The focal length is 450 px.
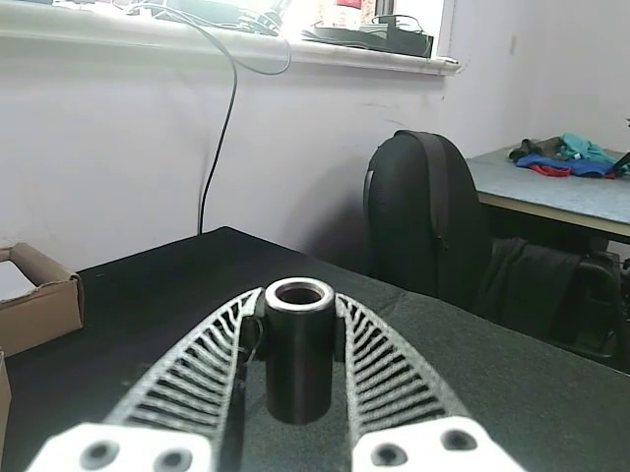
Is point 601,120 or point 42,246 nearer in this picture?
point 42,246

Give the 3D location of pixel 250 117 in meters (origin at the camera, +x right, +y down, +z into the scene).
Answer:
(-0.090, -0.163, 0.653)

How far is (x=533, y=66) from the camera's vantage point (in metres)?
1.418

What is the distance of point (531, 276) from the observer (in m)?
0.734

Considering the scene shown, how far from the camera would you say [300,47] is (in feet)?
2.179

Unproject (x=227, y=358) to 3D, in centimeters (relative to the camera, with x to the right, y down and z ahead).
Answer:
(-1.9, 2.9, 10.0)

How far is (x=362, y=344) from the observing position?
0.354 feet

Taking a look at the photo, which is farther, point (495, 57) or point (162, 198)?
point (495, 57)

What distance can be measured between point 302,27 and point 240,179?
0.308 m

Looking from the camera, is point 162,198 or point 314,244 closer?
point 162,198

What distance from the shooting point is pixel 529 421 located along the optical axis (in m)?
0.319

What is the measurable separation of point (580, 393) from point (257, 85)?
534mm

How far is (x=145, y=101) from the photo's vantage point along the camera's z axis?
1.712 ft

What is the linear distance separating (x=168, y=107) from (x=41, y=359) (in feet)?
1.044

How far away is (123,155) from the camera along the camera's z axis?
1.700ft

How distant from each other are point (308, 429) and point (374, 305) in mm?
177

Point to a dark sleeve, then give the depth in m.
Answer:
(300,365), 0.123 m

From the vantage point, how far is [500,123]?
1.456m
